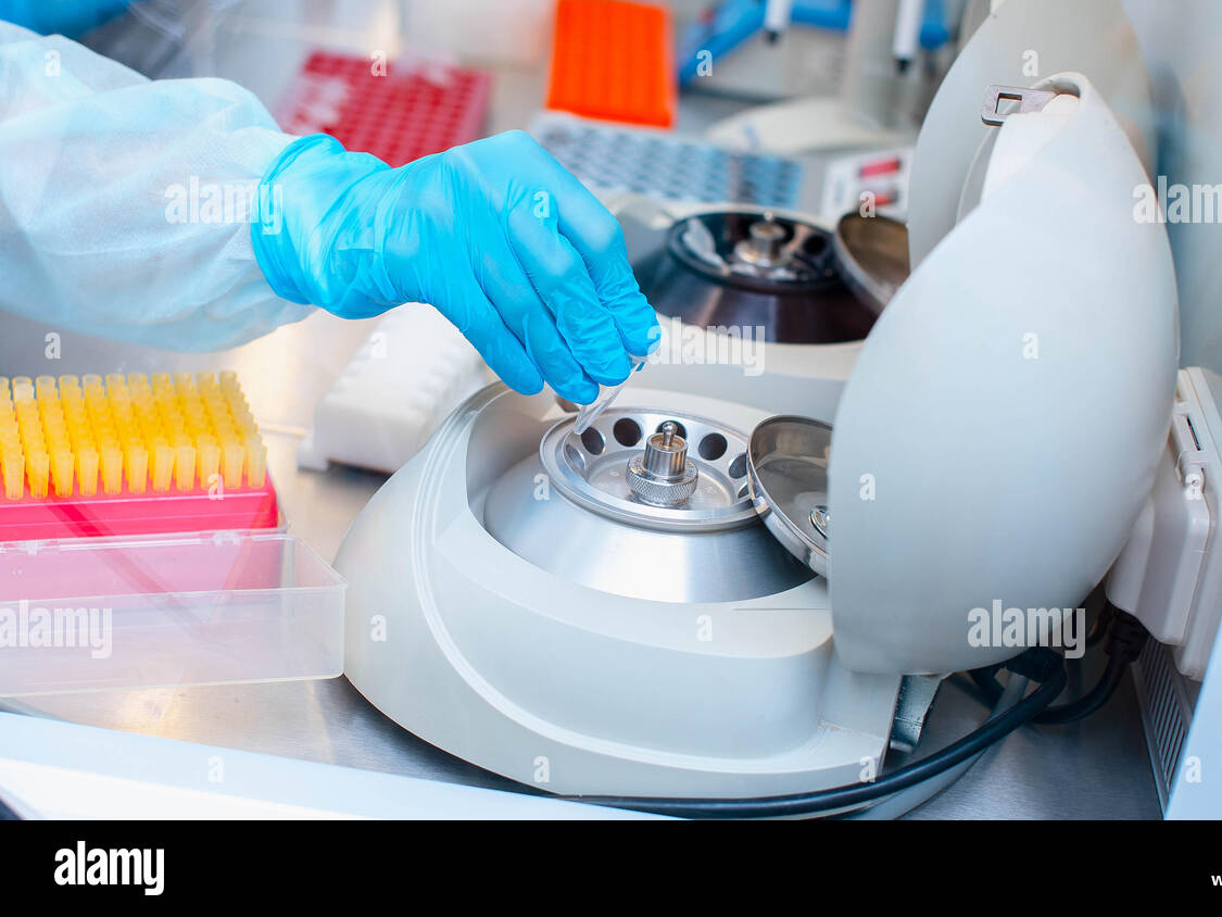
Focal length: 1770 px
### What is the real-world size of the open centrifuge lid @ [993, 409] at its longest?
My estimate is 20.1cm.

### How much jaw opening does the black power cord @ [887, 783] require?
Maybe 0.7cm.

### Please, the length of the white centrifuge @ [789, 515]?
Around 32.8cm, longest side.

